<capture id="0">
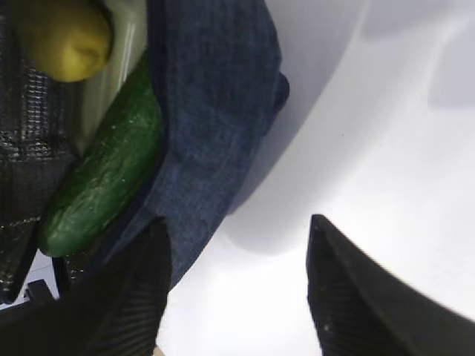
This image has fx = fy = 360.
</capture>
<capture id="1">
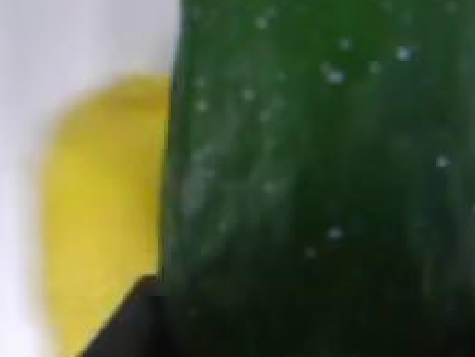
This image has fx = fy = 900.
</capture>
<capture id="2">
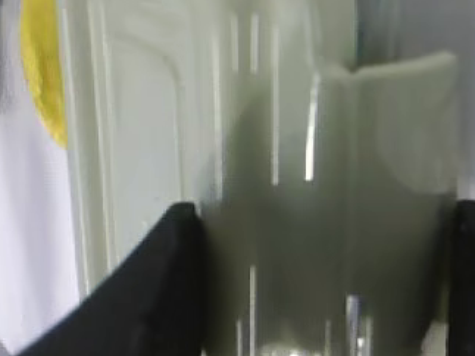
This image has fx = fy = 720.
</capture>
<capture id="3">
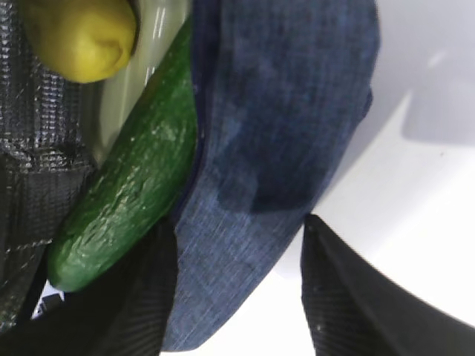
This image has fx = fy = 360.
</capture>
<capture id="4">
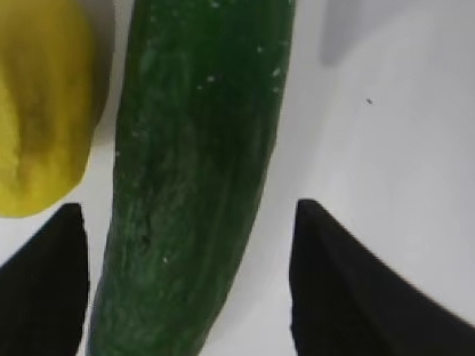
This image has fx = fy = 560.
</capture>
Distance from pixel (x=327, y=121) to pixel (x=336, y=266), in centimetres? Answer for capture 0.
Around 12.7 cm
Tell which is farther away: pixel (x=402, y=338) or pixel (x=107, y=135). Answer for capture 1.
Pixel (x=107, y=135)
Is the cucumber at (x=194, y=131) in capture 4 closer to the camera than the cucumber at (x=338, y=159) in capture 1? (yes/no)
No
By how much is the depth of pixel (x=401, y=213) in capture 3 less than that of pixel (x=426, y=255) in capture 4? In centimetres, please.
3.6 cm
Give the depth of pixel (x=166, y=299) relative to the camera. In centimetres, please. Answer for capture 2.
Around 9.3 cm
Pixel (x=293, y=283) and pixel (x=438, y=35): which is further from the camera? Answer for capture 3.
Pixel (x=293, y=283)
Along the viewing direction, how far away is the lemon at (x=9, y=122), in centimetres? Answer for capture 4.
Around 15.7 cm
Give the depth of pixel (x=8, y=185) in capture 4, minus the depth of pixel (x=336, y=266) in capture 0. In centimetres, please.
7.6 cm
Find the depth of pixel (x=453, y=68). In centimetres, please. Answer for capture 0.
Around 15.6 cm
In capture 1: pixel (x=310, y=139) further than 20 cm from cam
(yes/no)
No
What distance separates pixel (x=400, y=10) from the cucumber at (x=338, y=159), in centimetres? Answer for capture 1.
Around 1.5 cm
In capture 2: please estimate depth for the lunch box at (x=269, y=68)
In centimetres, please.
Around 8.8 cm
